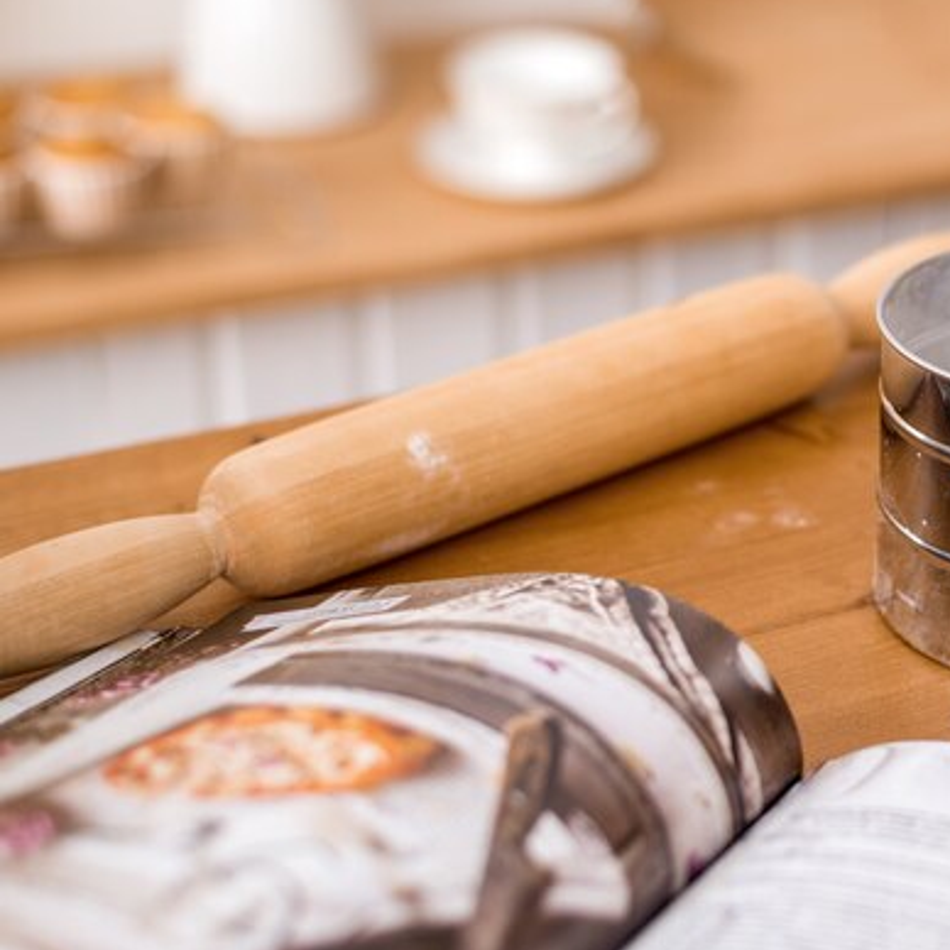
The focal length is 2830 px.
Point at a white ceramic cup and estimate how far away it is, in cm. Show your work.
Pixel: (542, 91)
Edges: (446, 77), (637, 106)
Size in the image = sqrt((637 - 446)**2 + (106 - 77)**2) = 193 px
True size ~ 10.3 cm
Depth = focal length * true size / size in the image = 2830 * 10.3 / 193 = 151.0 cm
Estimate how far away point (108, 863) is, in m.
0.704
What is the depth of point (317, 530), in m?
0.885
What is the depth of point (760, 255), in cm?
159.6
